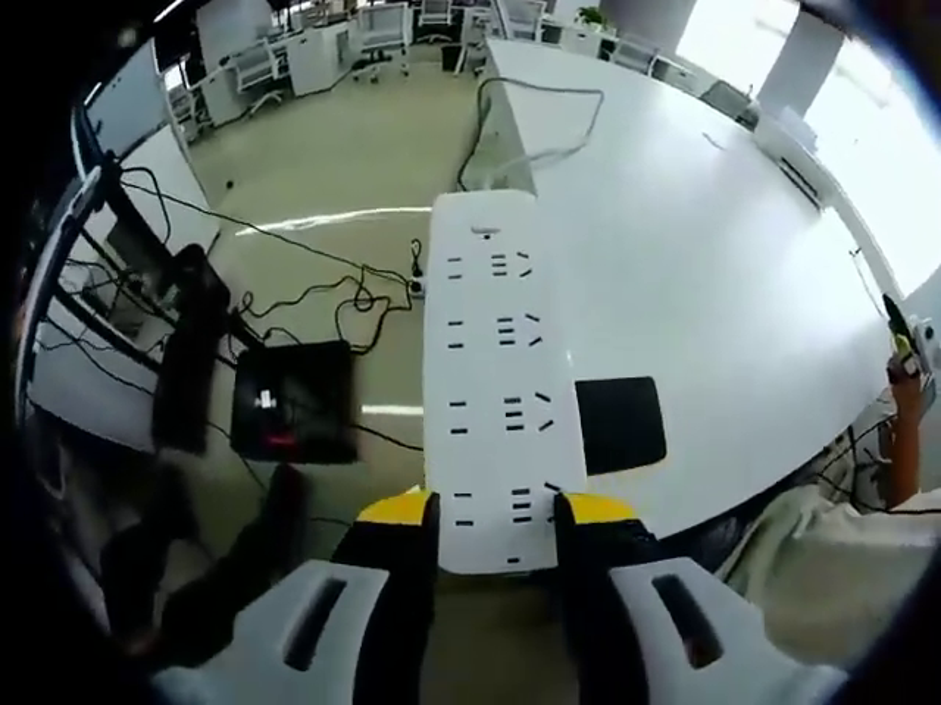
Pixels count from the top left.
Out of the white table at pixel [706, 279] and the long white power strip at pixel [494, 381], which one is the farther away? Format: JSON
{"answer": "white table"}
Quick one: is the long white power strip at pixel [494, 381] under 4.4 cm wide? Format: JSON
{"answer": false}
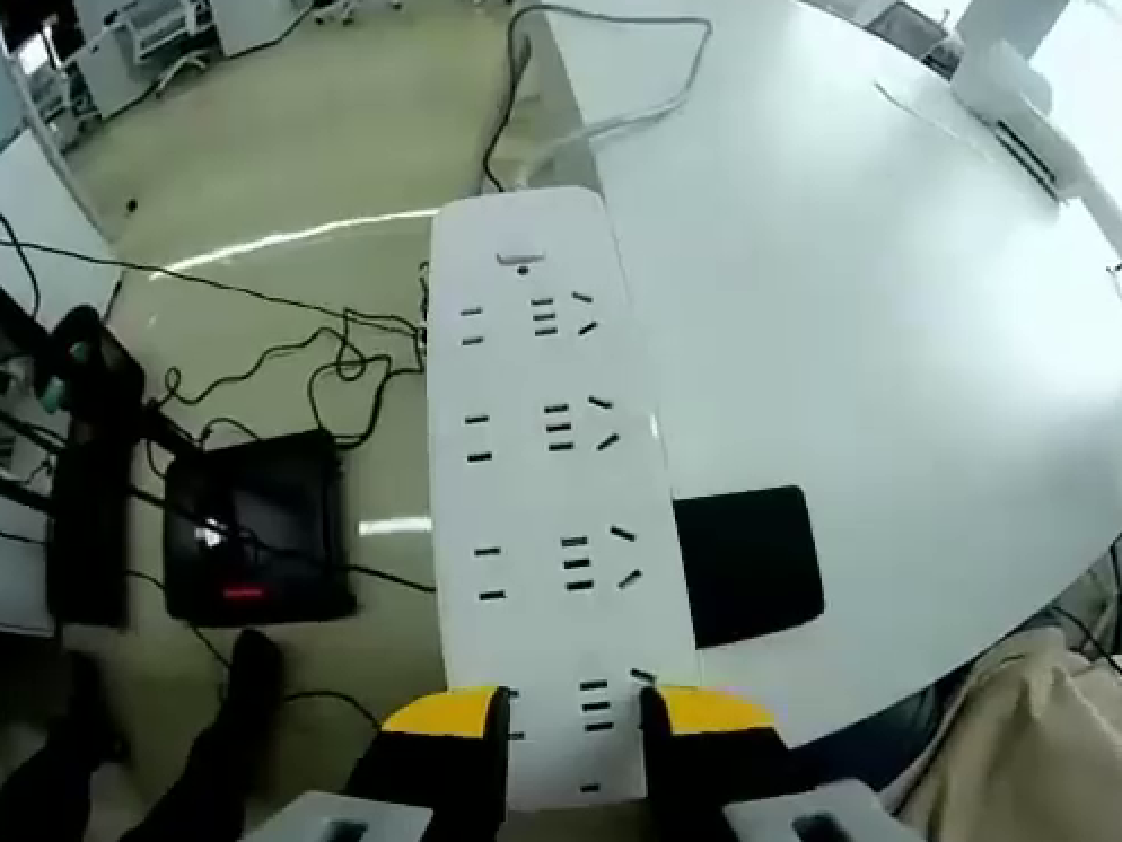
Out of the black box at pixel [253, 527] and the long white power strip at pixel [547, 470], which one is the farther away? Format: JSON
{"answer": "black box"}
